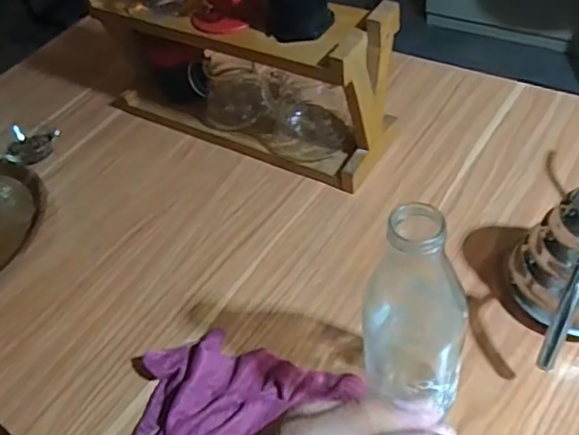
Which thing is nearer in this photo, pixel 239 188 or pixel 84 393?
pixel 84 393

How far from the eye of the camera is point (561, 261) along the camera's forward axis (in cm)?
59.3

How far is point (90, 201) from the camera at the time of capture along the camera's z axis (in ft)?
2.812

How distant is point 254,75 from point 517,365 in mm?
520

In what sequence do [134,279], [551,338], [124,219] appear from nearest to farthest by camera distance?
1. [551,338]
2. [134,279]
3. [124,219]

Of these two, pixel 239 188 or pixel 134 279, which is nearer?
pixel 134 279

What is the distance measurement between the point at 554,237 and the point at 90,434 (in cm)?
51.9

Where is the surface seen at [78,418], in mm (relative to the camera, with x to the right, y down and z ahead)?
(-231, 220, 625)

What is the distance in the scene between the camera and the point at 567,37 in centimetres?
255.9

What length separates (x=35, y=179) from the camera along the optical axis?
898mm

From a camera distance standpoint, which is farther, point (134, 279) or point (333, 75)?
point (134, 279)

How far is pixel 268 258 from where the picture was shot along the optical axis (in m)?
0.743

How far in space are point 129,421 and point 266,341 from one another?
17.1 cm

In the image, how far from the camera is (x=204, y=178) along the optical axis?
0.863m

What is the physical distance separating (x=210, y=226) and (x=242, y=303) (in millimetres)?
139

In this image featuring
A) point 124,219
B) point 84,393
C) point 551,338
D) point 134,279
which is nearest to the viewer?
point 551,338

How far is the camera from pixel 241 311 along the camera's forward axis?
27.33 inches

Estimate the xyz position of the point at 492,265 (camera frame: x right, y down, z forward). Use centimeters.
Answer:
(23.5, 5.6, 69.2)

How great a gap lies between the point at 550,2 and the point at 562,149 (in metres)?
2.033

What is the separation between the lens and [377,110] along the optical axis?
0.764 m

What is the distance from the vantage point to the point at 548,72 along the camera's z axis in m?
2.599

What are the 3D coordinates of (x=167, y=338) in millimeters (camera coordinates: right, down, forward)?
(-145, 143, 682)

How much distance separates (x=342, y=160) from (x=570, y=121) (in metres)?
0.325
